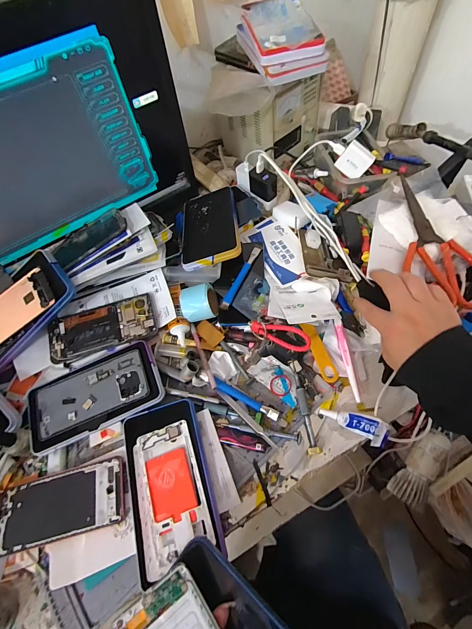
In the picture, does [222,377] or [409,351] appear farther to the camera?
[222,377]

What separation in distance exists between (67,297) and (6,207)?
25.3 centimetres

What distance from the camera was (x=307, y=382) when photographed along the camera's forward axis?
0.406m

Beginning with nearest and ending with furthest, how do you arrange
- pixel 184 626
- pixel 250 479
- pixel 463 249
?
pixel 184 626 → pixel 250 479 → pixel 463 249

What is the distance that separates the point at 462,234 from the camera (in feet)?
1.347

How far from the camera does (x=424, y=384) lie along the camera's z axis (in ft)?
1.070

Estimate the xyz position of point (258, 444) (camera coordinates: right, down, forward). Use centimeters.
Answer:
(3.0, 16.9, 37.2)

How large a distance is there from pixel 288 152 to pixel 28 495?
28.94 inches

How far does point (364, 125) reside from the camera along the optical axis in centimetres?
58.7

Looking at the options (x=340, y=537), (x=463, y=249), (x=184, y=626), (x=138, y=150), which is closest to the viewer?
(x=184, y=626)

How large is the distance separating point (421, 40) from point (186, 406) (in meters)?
0.840

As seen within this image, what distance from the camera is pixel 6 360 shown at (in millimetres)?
433

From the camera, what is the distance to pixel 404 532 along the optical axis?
91.6 centimetres

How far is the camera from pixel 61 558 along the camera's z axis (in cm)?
34.1

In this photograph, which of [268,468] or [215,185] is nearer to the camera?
[268,468]

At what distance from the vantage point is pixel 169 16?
0.502m

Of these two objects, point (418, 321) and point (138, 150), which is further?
point (138, 150)

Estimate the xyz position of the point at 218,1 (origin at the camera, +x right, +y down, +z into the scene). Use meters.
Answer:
(-0.033, -0.592, 0.543)

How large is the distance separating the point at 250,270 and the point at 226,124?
39.0cm

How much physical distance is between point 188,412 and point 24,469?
0.247 m

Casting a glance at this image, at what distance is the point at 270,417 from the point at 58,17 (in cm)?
51.6

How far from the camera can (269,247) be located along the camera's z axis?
512 millimetres

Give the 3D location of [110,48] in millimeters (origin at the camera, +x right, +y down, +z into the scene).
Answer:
(-151, -321, 347)
